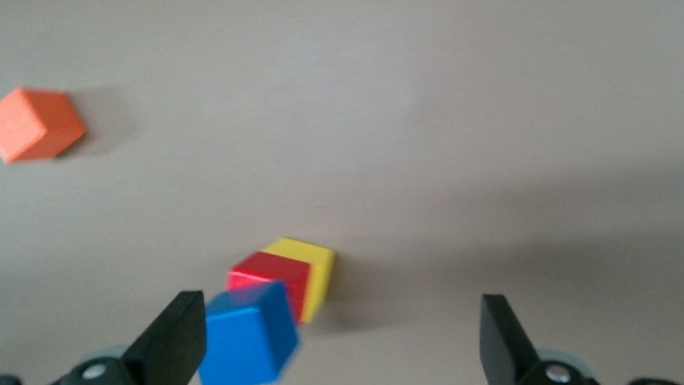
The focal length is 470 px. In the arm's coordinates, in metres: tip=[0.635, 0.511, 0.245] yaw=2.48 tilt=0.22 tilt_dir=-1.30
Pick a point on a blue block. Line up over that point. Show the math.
Blue block: pixel (252, 340)
Going straight down, the gripper lands at: (414, 207)
Gap right in the image ≈ -0.080 m
Gap up in the image ≈ -0.056 m
Image right, in the arm's axes = (cos(yaw), sin(yaw)) = (cos(2.48), sin(2.48)) = (-0.789, 0.614)
Image up, in the arm's axes = (-sin(yaw), cos(yaw)) = (-0.614, -0.789)
Move = gap right × image right + gap up × image up = -0.080 × (-0.789, 0.614) + (-0.056) × (-0.614, -0.789) = (0.098, -0.005) m
Goal = tip + move = (0.635, 0.511) + (0.098, -0.005) = (0.733, 0.506) m
Distance to move = √(0.098² + (-0.005)²) = 0.098 m
Lined up before moving (within 0.02 m)? 0.098 ≥ 0.02, so no
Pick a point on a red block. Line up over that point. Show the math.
Red block: pixel (261, 267)
Going straight down, the gripper lands at: (414, 207)
Gap right in the image ≈ -0.105 m
Gap up in the image ≈ -0.033 m
Image right, in the arm's axes = (cos(yaw), sin(yaw)) = (cos(2.48), sin(2.48)) = (-0.789, 0.614)
Image up, in the arm's axes = (-sin(yaw), cos(yaw)) = (-0.614, -0.789)
Move = gap right × image right + gap up × image up = -0.105 × (-0.789, 0.614) + (-0.033) × (-0.614, -0.789) = (0.103, -0.038) m
Goal = tip + move = (0.635, 0.511) + (0.103, -0.038) = (0.738, 0.473) m
Distance to move = √(0.103² + (-0.038)²) = 0.110 m
Lined up before moving (within 0.02 m)? 0.110 ≥ 0.02, so no
